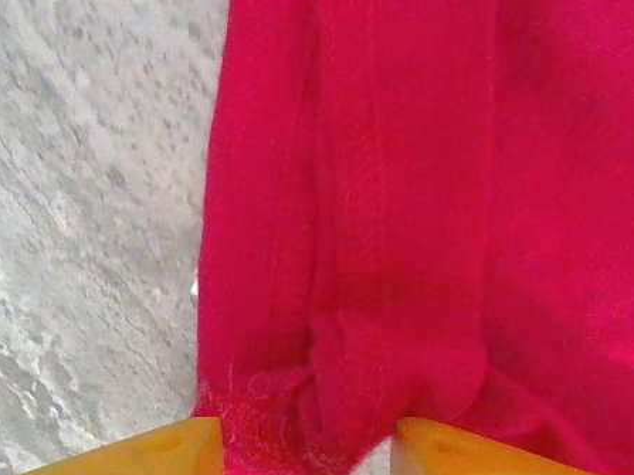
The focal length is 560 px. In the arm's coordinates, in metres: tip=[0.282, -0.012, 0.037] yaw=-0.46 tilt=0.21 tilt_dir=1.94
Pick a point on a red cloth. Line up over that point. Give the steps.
Red cloth: pixel (475, 206)
Spot straight below the gripper: (307, 438)
Offset right in the image ~ 0.026 m
Offset up in the image ~ 0.040 m
Image right, in the arm's axes = (cos(yaw), sin(yaw)) = (cos(-0.46), sin(-0.46)) = (0.896, -0.444)
Image up, in the arm's axes = (-sin(yaw), cos(yaw)) = (0.444, 0.896)
Move = offset right * image right + offset up * image up = 0.026 * (0.896, -0.444) + 0.040 * (0.444, 0.896) = (0.041, 0.024) m
Goal = tip + move = (0.282, -0.012) + (0.041, 0.024) = (0.323, 0.012) m
Length of the move = sqrt(0.041**2 + 0.024**2) = 0.048 m
Already lined up (within 0.02 m)? 0.048 >= 0.02, so no
